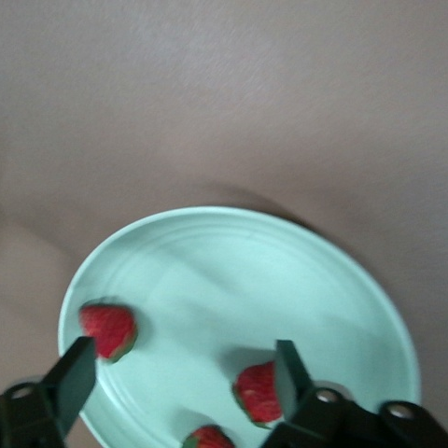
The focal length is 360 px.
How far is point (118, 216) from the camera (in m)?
0.22
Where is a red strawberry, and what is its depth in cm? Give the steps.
Position in the image: (110, 324)
Edge pixels: (102, 304), (120, 358)
Apparent size = √((120 − 102)² + (358 − 304)²) = 57 px
Physical size ≈ 3.3 cm
Distance = focal length × physical size ÷ apparent size = 360 × 3.3 ÷ 57 = 20.8 cm
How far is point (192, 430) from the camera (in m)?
0.24
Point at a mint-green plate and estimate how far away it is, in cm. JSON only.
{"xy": [220, 282], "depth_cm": 20.9}
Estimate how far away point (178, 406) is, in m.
0.24
